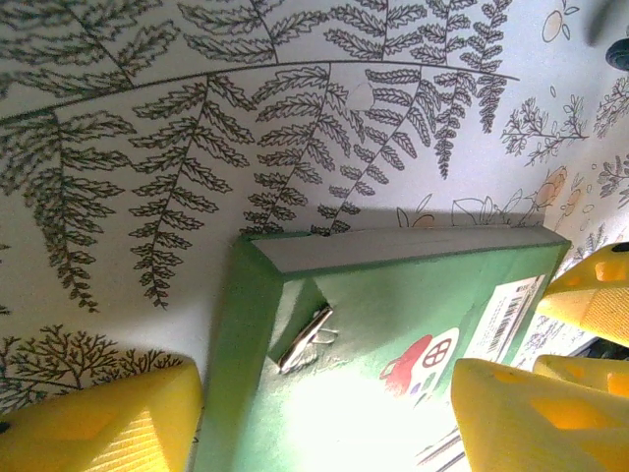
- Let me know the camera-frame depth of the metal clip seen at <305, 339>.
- 0.077 meters.
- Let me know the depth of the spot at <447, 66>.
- 0.091 meters.
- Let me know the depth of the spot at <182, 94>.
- 0.062 meters.
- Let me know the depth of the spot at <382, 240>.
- 0.097 meters.
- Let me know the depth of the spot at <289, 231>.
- 0.087 meters.
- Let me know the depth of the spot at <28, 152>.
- 0.054 meters.
